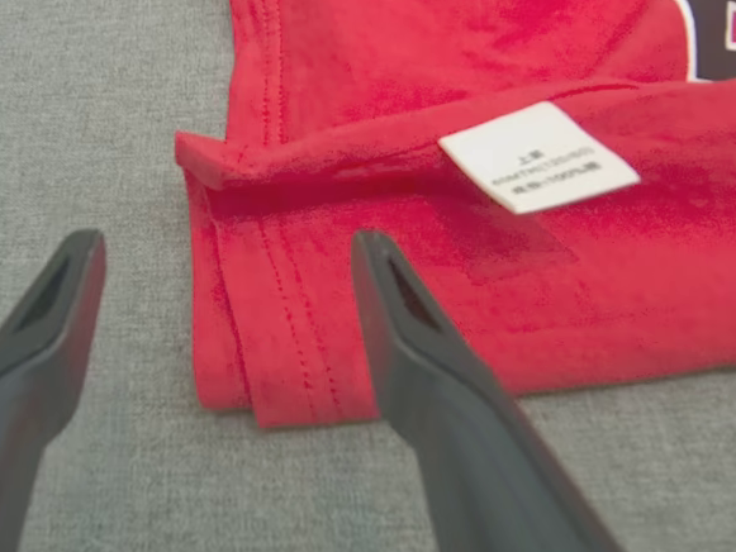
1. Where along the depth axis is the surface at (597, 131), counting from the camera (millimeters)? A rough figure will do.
The distance between the camera and the surface at (597, 131) comes out to 151 millimetres.
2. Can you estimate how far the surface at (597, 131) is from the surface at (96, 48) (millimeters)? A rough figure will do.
The vector from the surface at (96, 48) to the surface at (597, 131) has a length of 155 millimetres.
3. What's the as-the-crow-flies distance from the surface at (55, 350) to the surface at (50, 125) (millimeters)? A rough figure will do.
Straight-line distance, the surface at (55, 350) to the surface at (50, 125): 130 millimetres.
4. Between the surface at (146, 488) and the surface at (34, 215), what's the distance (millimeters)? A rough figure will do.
distance from the surface at (146, 488) to the surface at (34, 215) is roughly 82 millimetres
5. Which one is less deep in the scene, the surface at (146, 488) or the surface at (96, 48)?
In this photo, of the surface at (146, 488) and the surface at (96, 48), the one closer to the camera is the surface at (146, 488).
